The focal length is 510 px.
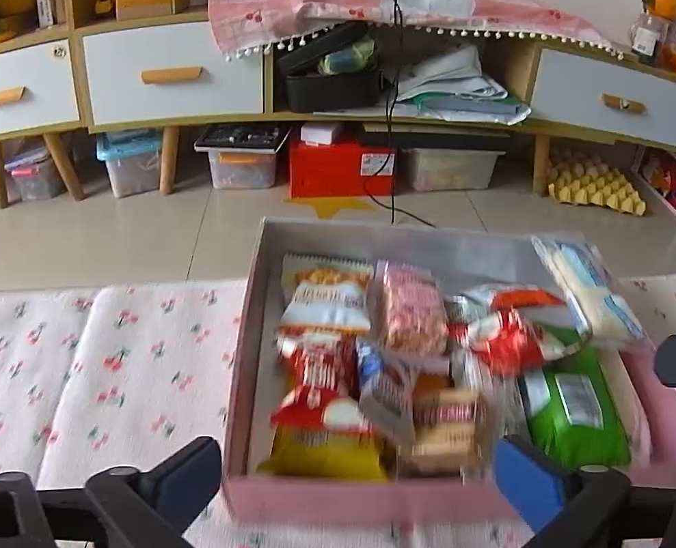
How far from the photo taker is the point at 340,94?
0.950 metres

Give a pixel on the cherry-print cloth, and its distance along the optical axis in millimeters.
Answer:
(19,379), 277 millimeters

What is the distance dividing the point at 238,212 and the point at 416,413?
870mm

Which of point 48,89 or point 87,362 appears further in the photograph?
point 48,89

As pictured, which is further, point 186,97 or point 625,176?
point 625,176

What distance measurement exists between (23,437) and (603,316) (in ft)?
1.141

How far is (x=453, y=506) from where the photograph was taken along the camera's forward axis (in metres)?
0.206

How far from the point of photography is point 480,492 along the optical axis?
0.198m

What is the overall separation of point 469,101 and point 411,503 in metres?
0.902

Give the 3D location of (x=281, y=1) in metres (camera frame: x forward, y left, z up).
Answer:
(0.858, 0.109, 0.515)

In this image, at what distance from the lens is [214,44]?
0.875 metres

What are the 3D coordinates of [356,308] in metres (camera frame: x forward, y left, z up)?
(0.292, -0.011, -0.020)

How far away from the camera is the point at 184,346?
30.9 cm

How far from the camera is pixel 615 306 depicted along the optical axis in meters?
0.275

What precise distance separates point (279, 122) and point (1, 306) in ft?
2.647

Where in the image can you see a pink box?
(251, 392)

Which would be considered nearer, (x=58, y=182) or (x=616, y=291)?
(x=616, y=291)

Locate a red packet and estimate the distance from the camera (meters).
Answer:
(506, 331), 0.251 meters

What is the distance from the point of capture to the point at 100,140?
3.344 feet

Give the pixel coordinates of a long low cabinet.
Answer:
(171,71)

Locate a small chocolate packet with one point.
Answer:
[386,387]

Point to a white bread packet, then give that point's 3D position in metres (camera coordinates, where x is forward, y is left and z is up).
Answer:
(587, 284), at (0.292, -0.156, -0.004)

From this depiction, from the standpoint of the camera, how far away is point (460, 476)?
0.703ft
